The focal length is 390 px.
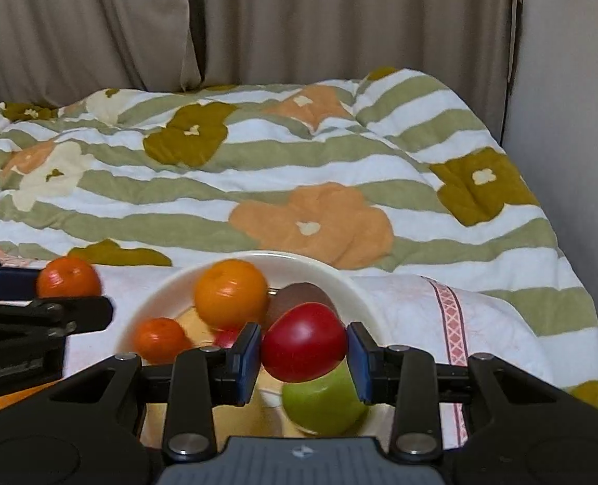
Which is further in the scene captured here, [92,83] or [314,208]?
[92,83]

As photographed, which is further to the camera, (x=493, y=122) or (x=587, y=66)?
(x=493, y=122)

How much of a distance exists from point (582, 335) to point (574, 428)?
0.507 meters

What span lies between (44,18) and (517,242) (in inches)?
67.05

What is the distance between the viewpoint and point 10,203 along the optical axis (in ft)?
2.643

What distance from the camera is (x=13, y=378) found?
9.2 cm

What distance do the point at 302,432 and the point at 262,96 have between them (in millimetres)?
1081

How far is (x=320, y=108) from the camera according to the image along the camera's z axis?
102.0cm

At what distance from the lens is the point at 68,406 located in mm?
62

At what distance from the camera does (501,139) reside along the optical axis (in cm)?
122.9

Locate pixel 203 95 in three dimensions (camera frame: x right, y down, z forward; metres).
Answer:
(-0.290, -0.445, 1.095)

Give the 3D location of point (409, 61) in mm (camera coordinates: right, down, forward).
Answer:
(372, -612, 1172)

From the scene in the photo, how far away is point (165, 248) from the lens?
0.656 meters

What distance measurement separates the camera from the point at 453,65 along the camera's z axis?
1.154 meters

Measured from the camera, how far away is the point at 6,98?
1308 mm

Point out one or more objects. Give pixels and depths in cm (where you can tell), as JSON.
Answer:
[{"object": "orange", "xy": [232, 293], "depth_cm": 27.5}, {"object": "red fruit", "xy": [304, 349], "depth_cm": 13.2}, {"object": "small mandarin", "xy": [160, 339], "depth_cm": 25.4}, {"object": "kiwi", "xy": [296, 295]}, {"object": "green apple", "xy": [322, 401], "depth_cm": 20.6}, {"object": "quilt", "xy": [244, 180], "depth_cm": 78.9}]

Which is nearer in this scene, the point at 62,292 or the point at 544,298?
the point at 62,292

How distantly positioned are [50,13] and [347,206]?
4.517 ft
